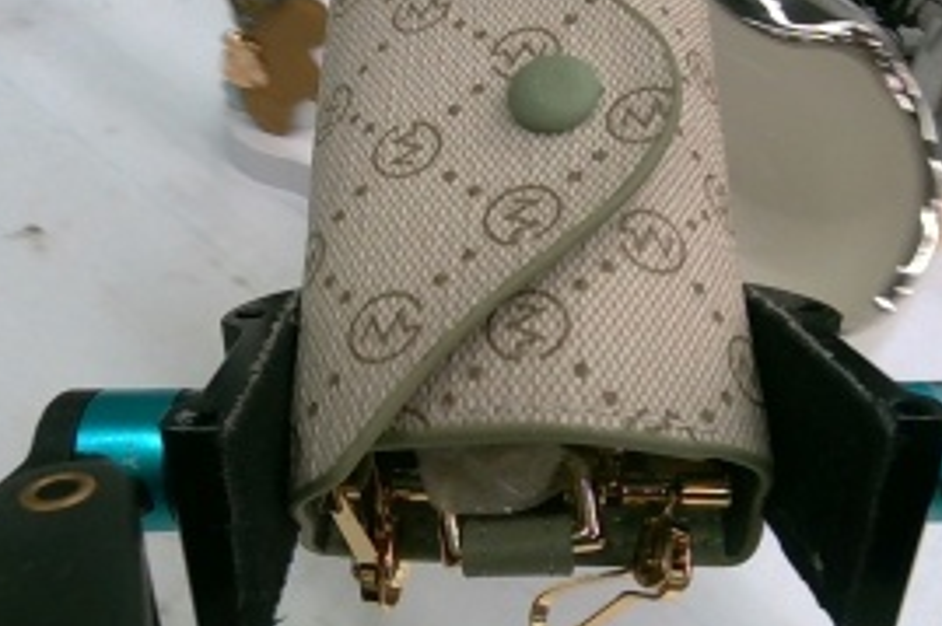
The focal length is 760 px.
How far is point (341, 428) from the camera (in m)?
0.087
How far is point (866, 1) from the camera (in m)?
1.595
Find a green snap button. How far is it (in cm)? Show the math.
Pixel: (551, 85)
Opposite edges: (509, 94), (600, 94)
Size in pixels = 600 − 509 = 91 px
Real size ≈ 1.1 cm
Distance = focal length × real size / size in pixels = 760 × 1.1 / 91 = 9.2 cm
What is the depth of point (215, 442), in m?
0.076
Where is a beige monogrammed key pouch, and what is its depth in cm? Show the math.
Pixel: (527, 309)
Opposite edges: (309, 248), (733, 248)
Size in pixels = 733 − 309 = 424 px
Real size ≈ 5.3 cm
Distance = focal length × real size / size in pixels = 760 × 5.3 / 424 = 9.5 cm
